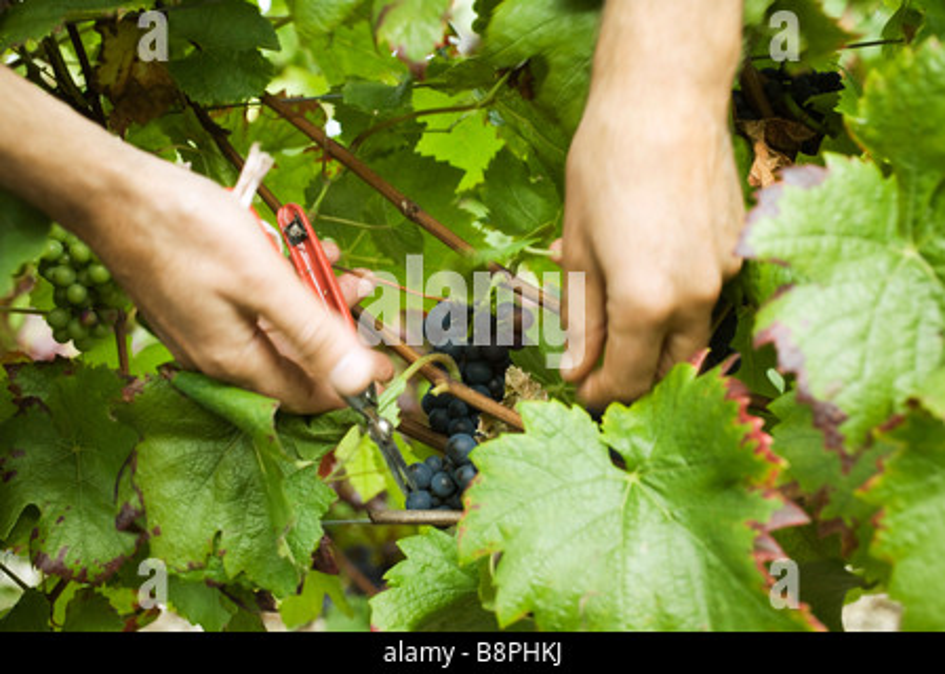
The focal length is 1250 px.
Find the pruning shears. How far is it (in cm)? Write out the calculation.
Position in the image: (337, 304)
Edge pixels: (287, 205), (407, 491)
Size in pixels = √((407 - 287)² + (491 - 205)²) = 310 px
True size ≈ 17.4 cm
Distance = focal length · true size / size in pixels = 1250 · 17.4 / 310 = 70.2 cm
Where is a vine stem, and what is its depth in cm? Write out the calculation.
Position in the image: (356, 310)
Edge pixels: (192, 104), (516, 428)
Size in pixels = √((516 - 192)² + (428 - 104)²) = 458 px
True size ≈ 26.2 cm
Distance = focal length · true size / size in pixels = 1250 · 26.2 / 458 = 71.5 cm
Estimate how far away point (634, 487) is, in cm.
60.8
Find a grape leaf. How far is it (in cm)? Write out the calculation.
Position in the image: (628, 512)
Edge pixels: (464, 525), (779, 504)
Size in pixels = √((779 - 464)² + (525 - 504)²) = 316 px
True size ≈ 15.1 cm
Distance = focal length · true size / size in pixels = 1250 · 15.1 / 316 = 59.7 cm
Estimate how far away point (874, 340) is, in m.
0.537
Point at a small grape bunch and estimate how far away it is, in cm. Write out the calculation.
Position in the image: (78, 291)
Edge pixels: (57, 226), (93, 346)
Size in pixels = √((93 - 57)² + (346 - 226)²) = 125 px
True size ≈ 8.1 cm
Distance = focal length · true size / size in pixels = 1250 · 8.1 / 125 = 81.0 cm
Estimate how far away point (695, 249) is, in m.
0.554
